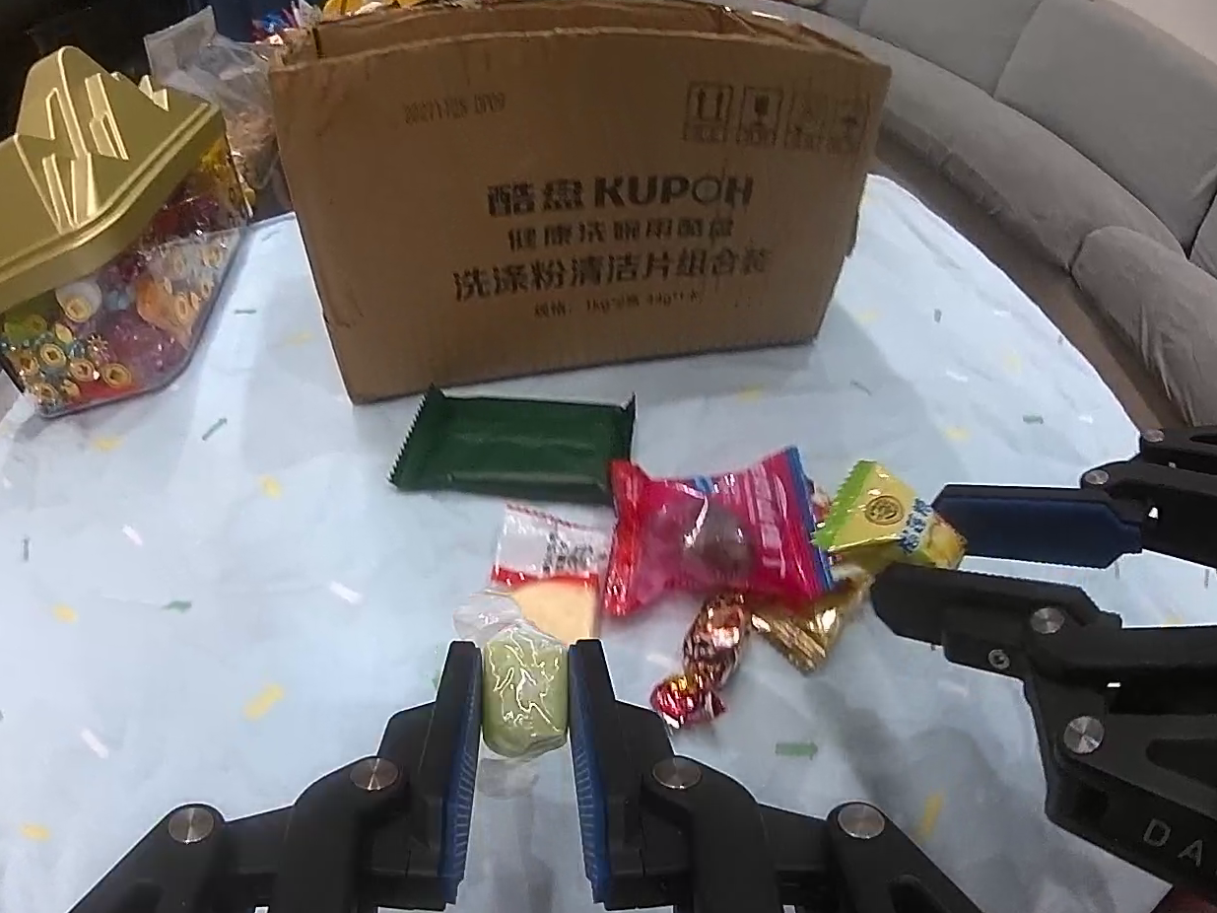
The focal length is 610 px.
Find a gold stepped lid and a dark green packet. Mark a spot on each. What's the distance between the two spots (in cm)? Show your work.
Gold stepped lid: at (100, 149), depth ≈ 21.9 cm
Dark green packet: at (549, 452), depth ≈ 23.0 cm
Gap in the image plane ≈ 28.6 cm
Depth gap = 23.0 - 21.9 = 1.1 cm
Total distance = √(gap in the image plane² + depth gap²) = √(28.6² + 1.1²) = 28.6 cm
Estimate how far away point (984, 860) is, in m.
0.13
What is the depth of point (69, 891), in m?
0.14
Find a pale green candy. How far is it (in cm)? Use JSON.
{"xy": [527, 665], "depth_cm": 11.9}
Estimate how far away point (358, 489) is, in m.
0.23
